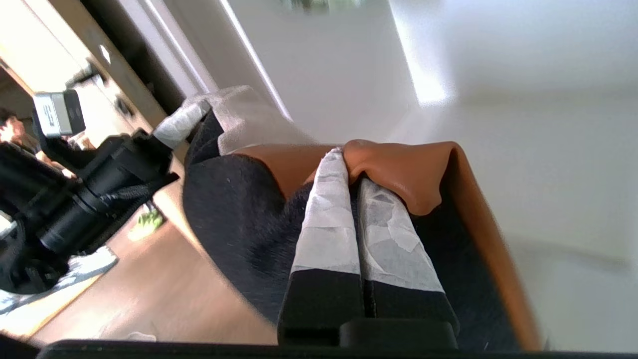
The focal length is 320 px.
(1) Depth of point column 63, row 307 from the viewer, in mm?
Solution: 2026 millimeters.
(2) How far does the camera sit from point column 348, row 59, in mm?
Solution: 792 millimeters.
(3) Which one is farther, camera-wise: point column 124, row 311 or point column 124, row 93?
Solution: Point column 124, row 311.
(4) Report the depth value at point column 521, row 160. Report lengths in mm.
Solution: 645 millimeters.
(5) What's the distance to point column 288, row 74 from the camera position, in mm?
Solution: 677 millimeters.
